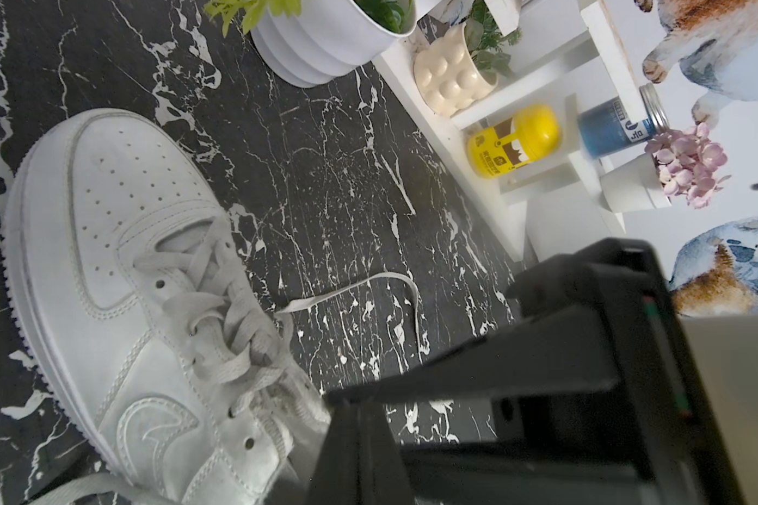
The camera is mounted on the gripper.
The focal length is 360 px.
Prompt: After spinning the image half a turn, is the sneaker on the right-hand side?
Response: Yes.

Prompt: If I add a logo on one half, which half makes it overlap the yellow container at (523, 138), left or right?
Response: Right.

